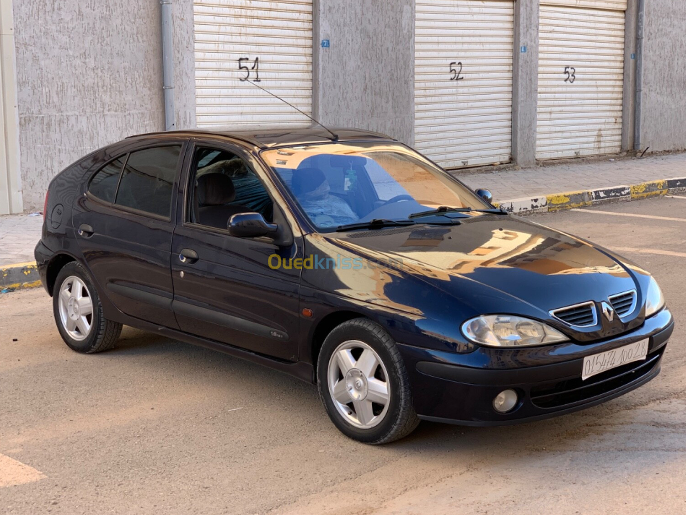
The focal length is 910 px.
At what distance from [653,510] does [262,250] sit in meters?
2.27

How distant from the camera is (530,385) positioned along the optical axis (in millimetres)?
4020

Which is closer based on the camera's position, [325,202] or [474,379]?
[474,379]

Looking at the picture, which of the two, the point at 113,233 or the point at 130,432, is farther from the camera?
the point at 113,233

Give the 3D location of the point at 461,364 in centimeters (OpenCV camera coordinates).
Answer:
(52, 47, 399)

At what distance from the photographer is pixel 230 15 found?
1264cm

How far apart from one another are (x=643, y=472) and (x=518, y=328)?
0.86 metres

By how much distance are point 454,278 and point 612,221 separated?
8051mm

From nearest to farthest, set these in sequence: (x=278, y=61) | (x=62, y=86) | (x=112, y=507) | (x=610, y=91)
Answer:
(x=112, y=507) < (x=62, y=86) < (x=278, y=61) < (x=610, y=91)

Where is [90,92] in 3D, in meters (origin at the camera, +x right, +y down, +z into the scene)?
(-3.13, -2.04, 11.26)

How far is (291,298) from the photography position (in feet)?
15.2

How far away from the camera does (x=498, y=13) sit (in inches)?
648

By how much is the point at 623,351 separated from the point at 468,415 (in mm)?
837

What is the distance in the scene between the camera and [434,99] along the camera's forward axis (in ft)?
51.2

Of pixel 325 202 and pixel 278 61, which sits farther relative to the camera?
pixel 278 61

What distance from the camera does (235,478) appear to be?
161 inches

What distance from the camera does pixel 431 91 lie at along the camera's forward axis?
51.1 ft

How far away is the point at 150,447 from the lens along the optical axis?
444 cm

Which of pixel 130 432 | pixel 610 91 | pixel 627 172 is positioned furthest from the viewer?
pixel 610 91

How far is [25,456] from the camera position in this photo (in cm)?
434

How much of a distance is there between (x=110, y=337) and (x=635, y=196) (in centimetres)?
1032

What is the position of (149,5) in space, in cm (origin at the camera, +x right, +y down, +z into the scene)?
(-249, -324, 1172)

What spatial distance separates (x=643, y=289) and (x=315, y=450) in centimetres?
184
